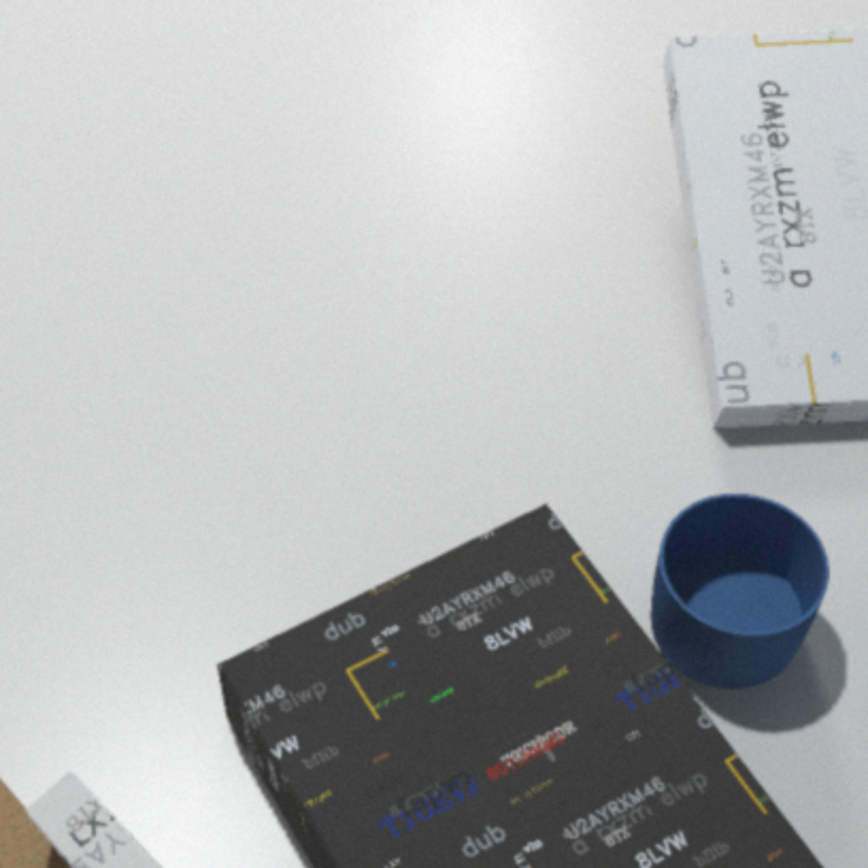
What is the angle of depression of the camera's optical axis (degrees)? 53 deg
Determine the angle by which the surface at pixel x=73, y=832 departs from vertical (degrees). 80 deg
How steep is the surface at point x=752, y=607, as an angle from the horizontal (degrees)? 0 deg
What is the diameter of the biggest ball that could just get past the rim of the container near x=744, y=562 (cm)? 4.1 cm
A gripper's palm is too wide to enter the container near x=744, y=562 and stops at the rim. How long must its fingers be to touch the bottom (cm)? 2.6 cm
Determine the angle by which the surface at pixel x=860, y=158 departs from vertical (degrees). 77 deg
